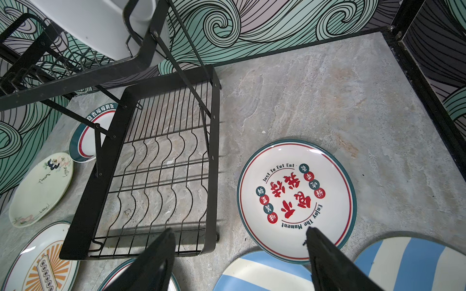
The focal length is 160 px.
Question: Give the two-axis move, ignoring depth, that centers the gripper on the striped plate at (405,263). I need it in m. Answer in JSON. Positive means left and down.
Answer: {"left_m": -0.240, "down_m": 0.160}

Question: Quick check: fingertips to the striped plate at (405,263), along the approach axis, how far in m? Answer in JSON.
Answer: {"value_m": 0.078}

